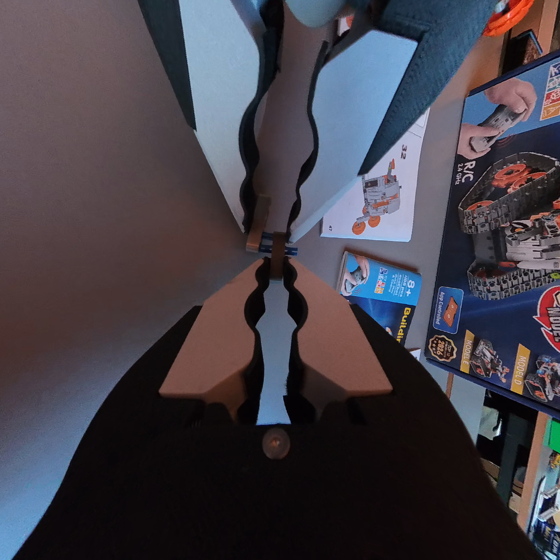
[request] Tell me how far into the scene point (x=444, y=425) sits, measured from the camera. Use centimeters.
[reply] Roughly 5.7 cm.
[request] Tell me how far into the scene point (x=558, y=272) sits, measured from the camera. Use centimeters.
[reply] Roughly 20.6 cm.
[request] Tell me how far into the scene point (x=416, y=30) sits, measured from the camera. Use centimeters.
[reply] Roughly 6.2 cm.
